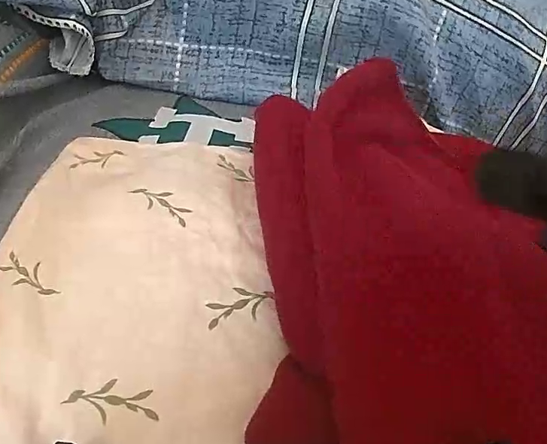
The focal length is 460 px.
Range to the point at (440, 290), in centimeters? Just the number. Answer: 13.5
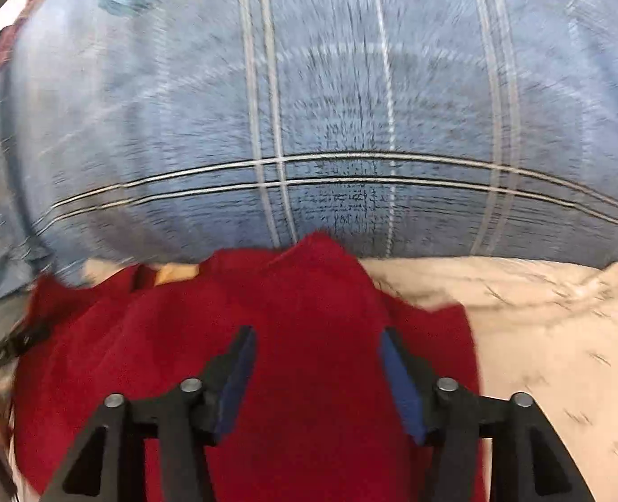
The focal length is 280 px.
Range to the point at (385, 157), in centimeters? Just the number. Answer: 15.9
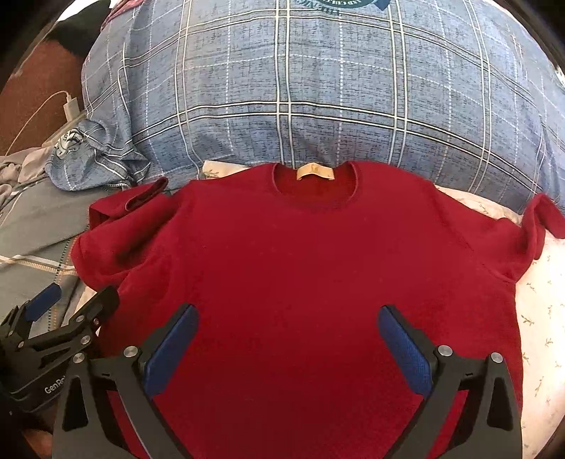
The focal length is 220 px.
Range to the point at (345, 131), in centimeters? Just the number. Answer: 24.3
